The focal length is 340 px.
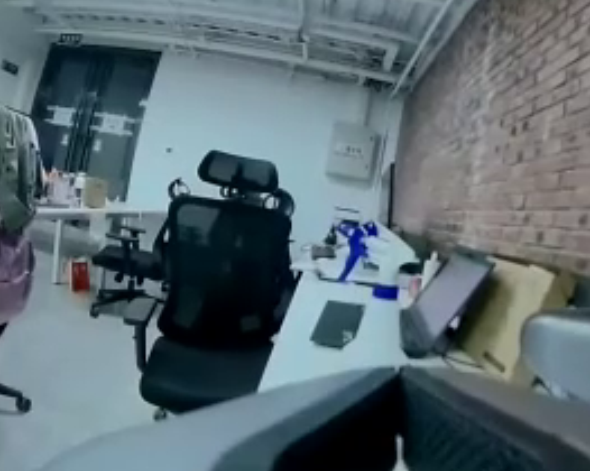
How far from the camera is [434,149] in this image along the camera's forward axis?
1945 millimetres

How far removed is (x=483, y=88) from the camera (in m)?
1.303

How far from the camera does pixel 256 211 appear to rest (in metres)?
1.413

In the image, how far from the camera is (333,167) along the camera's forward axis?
324.1 centimetres

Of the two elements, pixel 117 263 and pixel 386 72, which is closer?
pixel 117 263

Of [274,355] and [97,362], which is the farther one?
[97,362]

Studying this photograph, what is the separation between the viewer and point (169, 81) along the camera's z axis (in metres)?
3.337

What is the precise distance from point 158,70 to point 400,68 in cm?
250.0

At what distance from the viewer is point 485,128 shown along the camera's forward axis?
1254 mm

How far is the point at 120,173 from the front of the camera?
3573 mm

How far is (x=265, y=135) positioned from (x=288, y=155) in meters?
0.301

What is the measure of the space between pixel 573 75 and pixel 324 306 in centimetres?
101.0

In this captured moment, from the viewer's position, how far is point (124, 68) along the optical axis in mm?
3465

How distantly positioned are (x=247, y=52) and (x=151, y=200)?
1.747 m

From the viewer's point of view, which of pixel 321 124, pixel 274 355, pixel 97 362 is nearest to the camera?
pixel 274 355

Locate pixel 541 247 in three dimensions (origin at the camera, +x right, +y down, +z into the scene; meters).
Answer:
(0.694, 0.051, 0.803)

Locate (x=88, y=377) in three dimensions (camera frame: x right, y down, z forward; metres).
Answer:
(-1.057, 0.715, 1.637)

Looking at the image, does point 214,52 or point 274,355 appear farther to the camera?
point 214,52

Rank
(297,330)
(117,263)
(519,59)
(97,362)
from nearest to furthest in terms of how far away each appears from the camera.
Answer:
1. (297,330)
2. (519,59)
3. (97,362)
4. (117,263)

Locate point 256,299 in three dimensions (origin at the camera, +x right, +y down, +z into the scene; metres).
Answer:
(-0.159, 0.261, 1.422)

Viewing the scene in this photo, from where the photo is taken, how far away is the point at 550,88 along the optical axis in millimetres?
796

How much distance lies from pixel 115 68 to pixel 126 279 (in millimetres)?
2406

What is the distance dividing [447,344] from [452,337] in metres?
0.061
